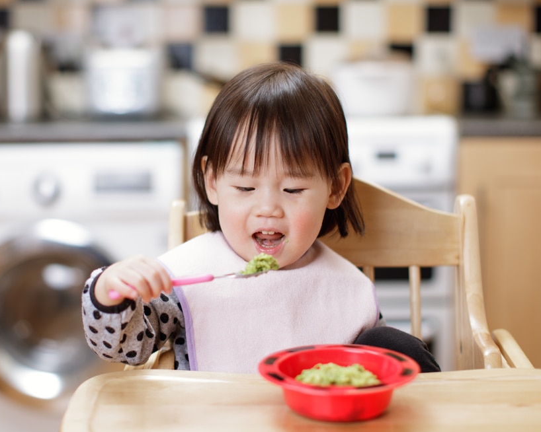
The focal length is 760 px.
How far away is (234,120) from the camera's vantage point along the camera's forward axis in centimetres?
102

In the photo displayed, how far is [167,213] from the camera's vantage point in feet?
6.82

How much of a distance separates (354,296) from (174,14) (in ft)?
6.16

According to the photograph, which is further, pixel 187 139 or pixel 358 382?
pixel 187 139

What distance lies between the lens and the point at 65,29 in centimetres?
274

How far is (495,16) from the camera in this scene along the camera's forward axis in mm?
2711

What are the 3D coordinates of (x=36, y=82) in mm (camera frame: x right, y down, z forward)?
(-757, -431, 2487)

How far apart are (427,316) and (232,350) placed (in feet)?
3.78

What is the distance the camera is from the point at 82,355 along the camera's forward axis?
214 cm

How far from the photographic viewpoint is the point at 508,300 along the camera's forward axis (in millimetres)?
2119

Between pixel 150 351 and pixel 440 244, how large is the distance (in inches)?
19.9

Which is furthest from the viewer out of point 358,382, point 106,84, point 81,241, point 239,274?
point 106,84

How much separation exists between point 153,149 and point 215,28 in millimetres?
856

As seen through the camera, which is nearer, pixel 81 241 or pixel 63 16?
pixel 81 241

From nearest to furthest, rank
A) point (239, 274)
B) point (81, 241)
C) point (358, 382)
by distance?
point (358, 382), point (239, 274), point (81, 241)

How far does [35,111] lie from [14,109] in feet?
0.22

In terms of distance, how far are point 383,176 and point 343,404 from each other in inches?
56.1

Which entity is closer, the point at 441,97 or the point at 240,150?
the point at 240,150

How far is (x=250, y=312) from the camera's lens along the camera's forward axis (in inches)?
43.0

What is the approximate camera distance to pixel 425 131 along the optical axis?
2089 mm

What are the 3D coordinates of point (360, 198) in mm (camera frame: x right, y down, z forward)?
(148, -29, 1242)

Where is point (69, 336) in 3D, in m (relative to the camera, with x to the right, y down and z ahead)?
(-0.57, 0.34, 2.18)

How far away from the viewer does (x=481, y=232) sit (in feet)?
6.90
